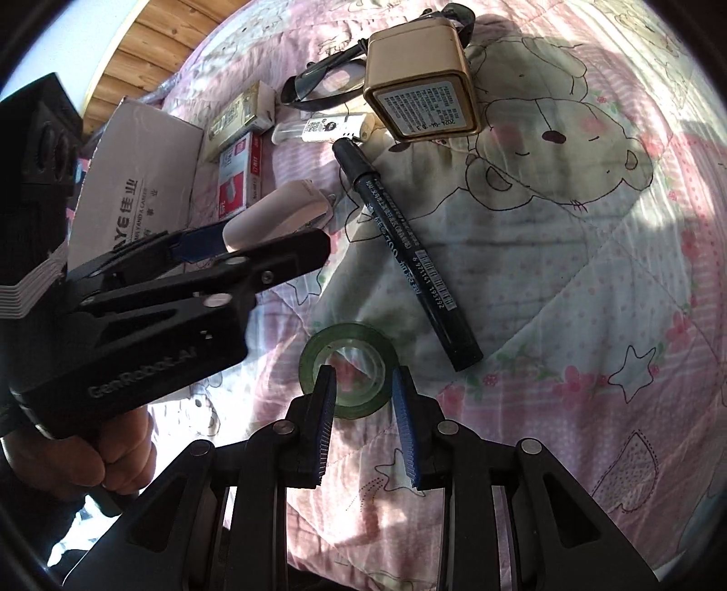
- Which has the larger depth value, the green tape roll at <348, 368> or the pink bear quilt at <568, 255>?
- The green tape roll
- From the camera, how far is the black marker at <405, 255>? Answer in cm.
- 12.1 cm
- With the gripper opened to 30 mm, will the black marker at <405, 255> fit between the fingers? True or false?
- True
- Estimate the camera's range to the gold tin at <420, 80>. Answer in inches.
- 3.4 in
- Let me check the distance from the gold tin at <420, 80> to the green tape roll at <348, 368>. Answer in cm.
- 14.1 cm
